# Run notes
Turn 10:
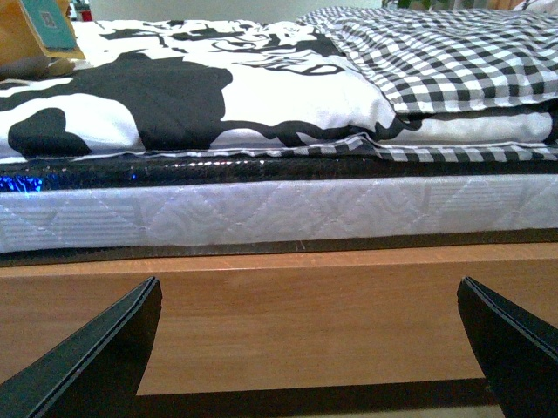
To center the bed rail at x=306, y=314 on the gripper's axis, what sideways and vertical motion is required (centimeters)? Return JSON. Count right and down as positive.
{"right_cm": 1.7, "down_cm": 16.8}
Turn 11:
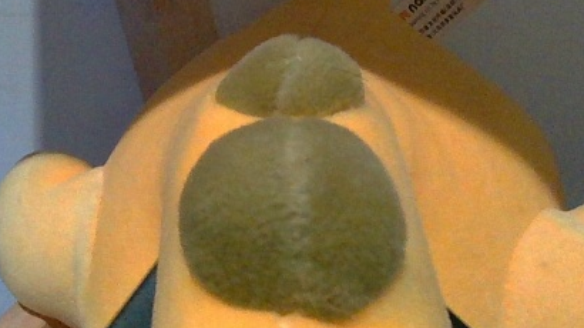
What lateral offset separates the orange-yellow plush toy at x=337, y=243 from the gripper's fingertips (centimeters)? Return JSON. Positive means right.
{"right_cm": 0.5}
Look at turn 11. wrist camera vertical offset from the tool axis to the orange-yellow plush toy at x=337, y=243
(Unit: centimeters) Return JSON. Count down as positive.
{"down_cm": -2.7}
